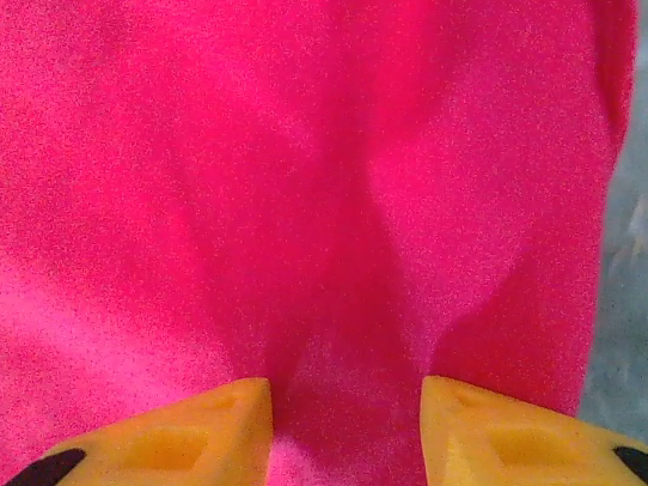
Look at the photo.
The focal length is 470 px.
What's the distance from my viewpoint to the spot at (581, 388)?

Approx. 4 inches.

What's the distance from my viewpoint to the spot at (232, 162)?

Approx. 3 inches.

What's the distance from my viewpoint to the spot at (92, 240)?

Approx. 4 inches.

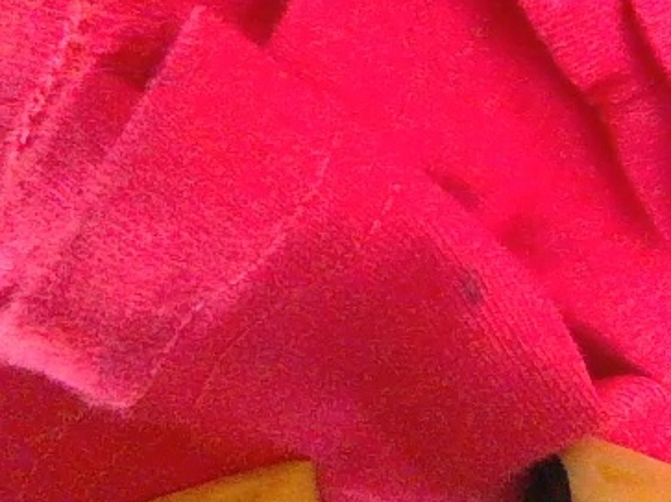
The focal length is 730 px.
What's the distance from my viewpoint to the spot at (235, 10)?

Approx. 3 inches.

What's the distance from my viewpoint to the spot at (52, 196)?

Approx. 3 inches.

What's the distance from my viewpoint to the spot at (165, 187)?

Approx. 3 inches.

